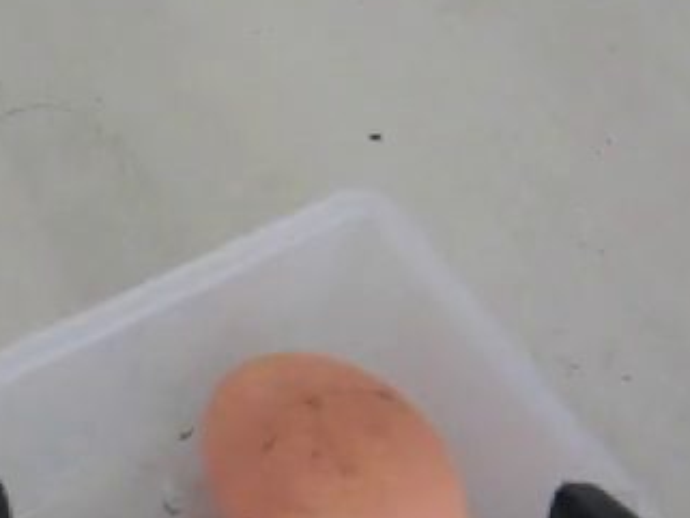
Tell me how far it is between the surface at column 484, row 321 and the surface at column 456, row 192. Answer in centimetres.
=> 4.0
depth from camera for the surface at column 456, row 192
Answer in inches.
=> 11.3
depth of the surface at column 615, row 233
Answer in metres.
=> 0.291
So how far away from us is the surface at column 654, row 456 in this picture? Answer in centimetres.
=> 25.4
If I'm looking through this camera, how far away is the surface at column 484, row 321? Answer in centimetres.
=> 26.6
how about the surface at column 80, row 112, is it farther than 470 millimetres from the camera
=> nope
